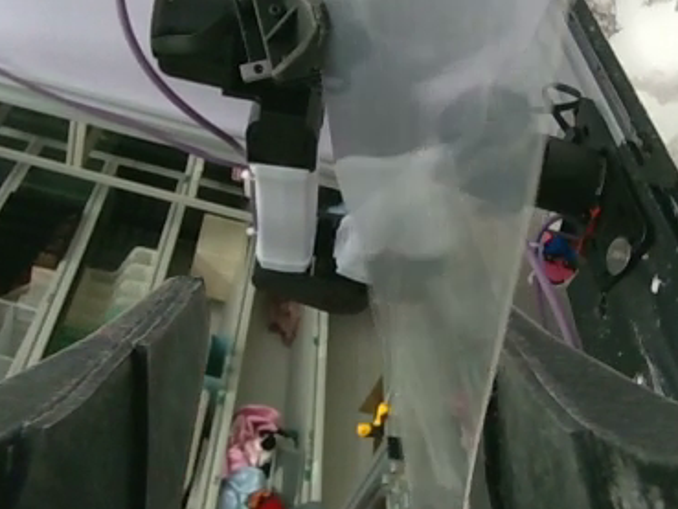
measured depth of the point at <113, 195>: 327.9 cm
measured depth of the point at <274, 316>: 291.5 cm
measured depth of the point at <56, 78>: 87.1 cm
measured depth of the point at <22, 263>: 308.0 cm
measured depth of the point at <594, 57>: 67.3 cm
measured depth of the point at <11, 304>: 286.8 cm
